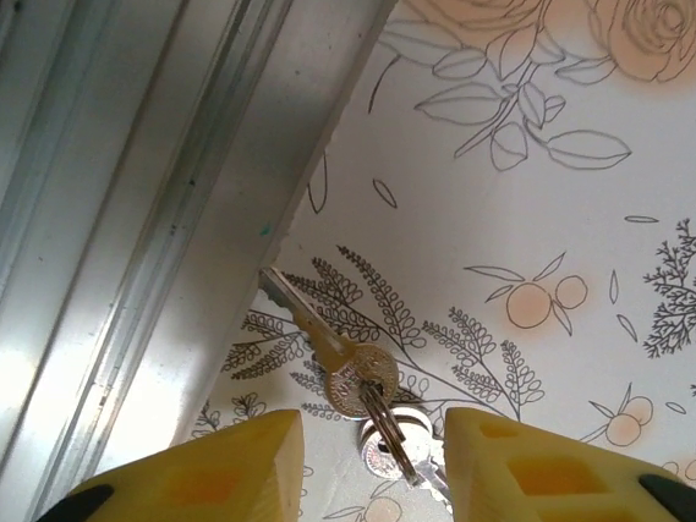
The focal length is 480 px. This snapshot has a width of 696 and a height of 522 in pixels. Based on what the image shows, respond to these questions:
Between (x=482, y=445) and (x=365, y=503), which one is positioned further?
(x=365, y=503)

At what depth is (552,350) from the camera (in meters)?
0.111

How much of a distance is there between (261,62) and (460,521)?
0.091 meters

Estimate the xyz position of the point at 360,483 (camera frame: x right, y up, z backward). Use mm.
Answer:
(3, -52, -111)

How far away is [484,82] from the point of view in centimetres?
9.3

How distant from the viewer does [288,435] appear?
0.265ft

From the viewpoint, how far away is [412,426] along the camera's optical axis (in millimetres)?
105

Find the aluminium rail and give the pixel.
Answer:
(154, 205)

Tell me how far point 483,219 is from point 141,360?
0.258 feet

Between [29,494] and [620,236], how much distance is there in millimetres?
146

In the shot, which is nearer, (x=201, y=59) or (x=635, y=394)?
(x=201, y=59)

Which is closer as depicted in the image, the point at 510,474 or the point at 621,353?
the point at 510,474

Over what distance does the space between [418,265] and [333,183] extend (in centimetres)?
2.5

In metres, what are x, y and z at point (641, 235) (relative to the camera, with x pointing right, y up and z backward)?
(0.069, 0.006, -0.108)

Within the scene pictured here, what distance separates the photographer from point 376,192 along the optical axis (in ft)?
0.312

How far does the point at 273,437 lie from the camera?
7.8 centimetres

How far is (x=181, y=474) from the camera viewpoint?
0.234 ft

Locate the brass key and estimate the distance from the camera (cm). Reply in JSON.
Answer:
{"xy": [319, 340], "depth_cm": 9.8}

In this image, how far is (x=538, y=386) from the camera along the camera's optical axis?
11.3cm
